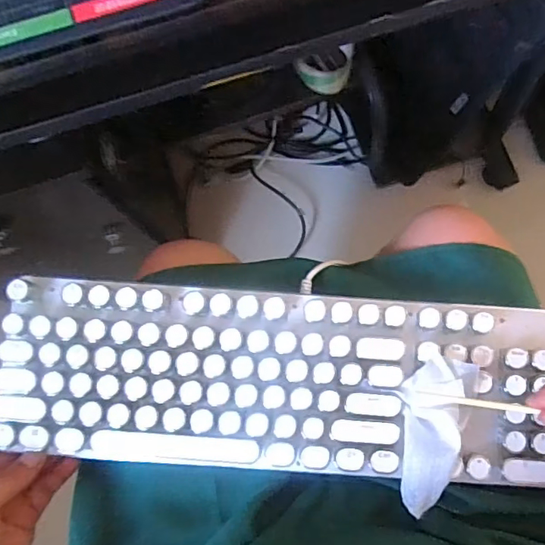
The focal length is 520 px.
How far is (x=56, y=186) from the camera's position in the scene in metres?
0.664

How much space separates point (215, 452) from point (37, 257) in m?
0.415

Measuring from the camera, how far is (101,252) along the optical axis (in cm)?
72.4

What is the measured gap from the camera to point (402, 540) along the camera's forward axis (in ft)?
1.060

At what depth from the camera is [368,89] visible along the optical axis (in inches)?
31.05

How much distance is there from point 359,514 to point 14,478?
0.233m

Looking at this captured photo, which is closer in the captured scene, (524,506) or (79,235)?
(524,506)

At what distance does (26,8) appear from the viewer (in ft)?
1.058

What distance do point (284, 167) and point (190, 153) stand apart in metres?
0.175

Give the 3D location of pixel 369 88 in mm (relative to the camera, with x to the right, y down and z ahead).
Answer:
(155, -272, 788)

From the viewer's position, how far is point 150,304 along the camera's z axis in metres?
0.380

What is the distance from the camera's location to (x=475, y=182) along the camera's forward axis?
963mm

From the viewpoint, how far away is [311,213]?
3.354 feet

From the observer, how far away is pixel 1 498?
34.7cm

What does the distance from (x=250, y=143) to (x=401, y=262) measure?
66.6 centimetres

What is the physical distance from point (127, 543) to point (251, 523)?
9.8 centimetres

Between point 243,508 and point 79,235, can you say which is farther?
point 79,235

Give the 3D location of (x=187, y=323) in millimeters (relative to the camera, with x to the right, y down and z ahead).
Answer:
(-56, 38, 384)

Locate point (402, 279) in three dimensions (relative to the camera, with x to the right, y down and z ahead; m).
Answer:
(0.109, 0.007, 0.406)

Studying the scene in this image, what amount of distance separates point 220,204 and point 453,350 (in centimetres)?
74.0
